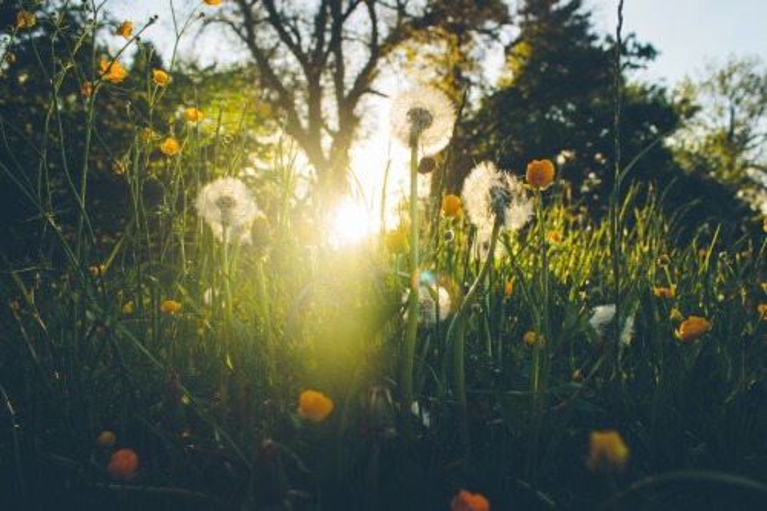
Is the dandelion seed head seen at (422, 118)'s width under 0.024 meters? no
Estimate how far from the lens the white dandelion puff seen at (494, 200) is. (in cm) It's 48.3 centimeters away.
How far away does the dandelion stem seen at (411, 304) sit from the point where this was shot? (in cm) 43.2 centimeters from the camera.
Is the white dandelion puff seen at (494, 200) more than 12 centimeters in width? no
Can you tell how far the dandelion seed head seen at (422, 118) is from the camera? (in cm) It's about 49.3 centimeters away.
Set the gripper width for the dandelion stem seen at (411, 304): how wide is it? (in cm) Best guess: 0.6 centimeters.
